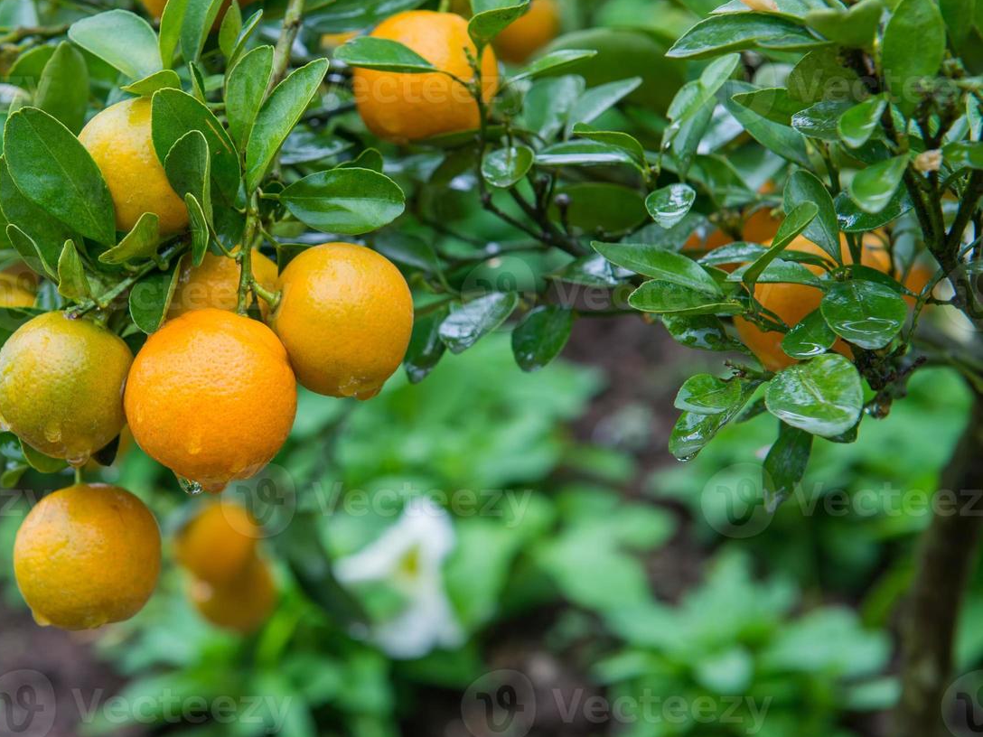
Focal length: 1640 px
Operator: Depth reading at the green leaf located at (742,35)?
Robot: The green leaf located at (742,35) sits about 15.7 inches away.
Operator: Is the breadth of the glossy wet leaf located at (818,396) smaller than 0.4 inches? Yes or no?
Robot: No.
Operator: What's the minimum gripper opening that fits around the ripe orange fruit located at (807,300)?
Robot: It measures about 1.5 inches.
